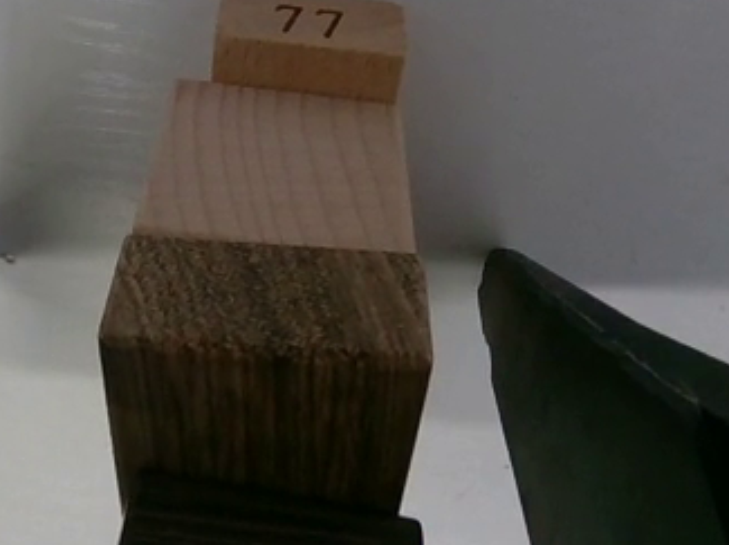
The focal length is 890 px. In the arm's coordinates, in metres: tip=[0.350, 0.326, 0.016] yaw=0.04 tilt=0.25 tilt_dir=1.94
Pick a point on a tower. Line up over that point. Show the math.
Tower: pixel (270, 355)
Going straight down, the gripper lands at: (229, 254)
Error right in the image ~ 0.013 m
Error up in the image ~ 0.044 m (measured in the arm's xy plane; from this camera angle, the point appears below the landing spot)
Image right, in the arm's axes = (cos(yaw), sin(yaw)) = (cos(0.04), sin(0.04)) = (0.999, 0.040)
Image up, in the arm's axes = (-sin(yaw), cos(yaw)) = (-0.040, 0.999)
Move = error right * image right + error up * image up = 0.013 * (0.999, 0.040) + 0.044 * (-0.040, 0.999) = (0.011, 0.044) m
New position = tip + move = (0.350, 0.326) + (0.011, 0.044) = (0.361, 0.370) m
Distance to move = sqrt(0.011**2 + 0.044**2) = 0.045 m
Already lined up (within 0.02 m)? 0.045 >= 0.02, so no
